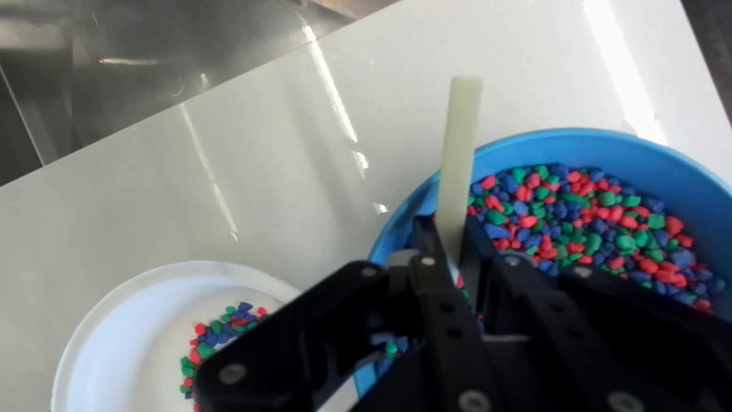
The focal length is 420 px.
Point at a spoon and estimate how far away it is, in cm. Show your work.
Position in the image: (460, 131)
Endpoints: (440, 167), (472, 171)
Apparent size = sqrt((472 - 440)^2 + (171 - 167)^2) = 32 px
Real size ≈ 1.1 cm
Distance = focal length * real size / apparent size = 420 * 1.1 / 32 = 14.4 cm
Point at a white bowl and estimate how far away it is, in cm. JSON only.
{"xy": [115, 326], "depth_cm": 20.6}
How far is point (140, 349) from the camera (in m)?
0.230
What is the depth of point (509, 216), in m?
0.197
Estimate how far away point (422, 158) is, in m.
0.235
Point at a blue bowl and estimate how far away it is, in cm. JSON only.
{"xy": [577, 143], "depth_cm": 17.2}
